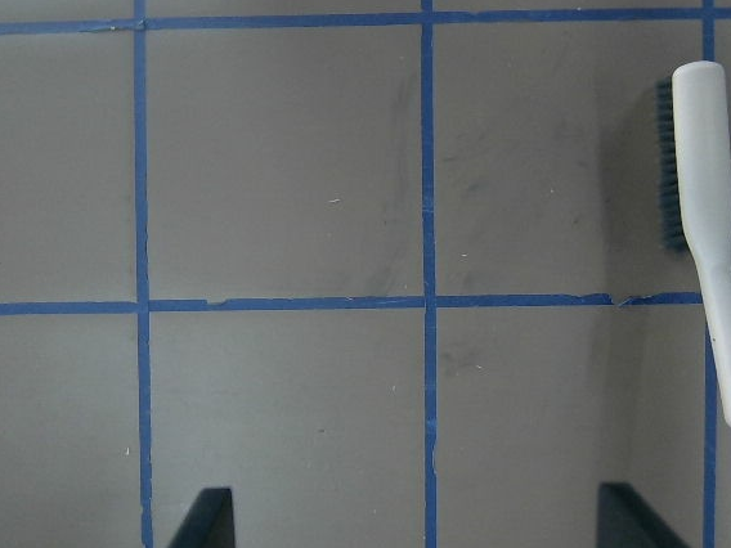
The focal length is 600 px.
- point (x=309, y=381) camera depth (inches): 20
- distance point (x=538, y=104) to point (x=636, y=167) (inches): 4
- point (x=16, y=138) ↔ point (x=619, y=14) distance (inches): 20
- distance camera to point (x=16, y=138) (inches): 20
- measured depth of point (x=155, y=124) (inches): 20
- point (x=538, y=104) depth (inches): 20
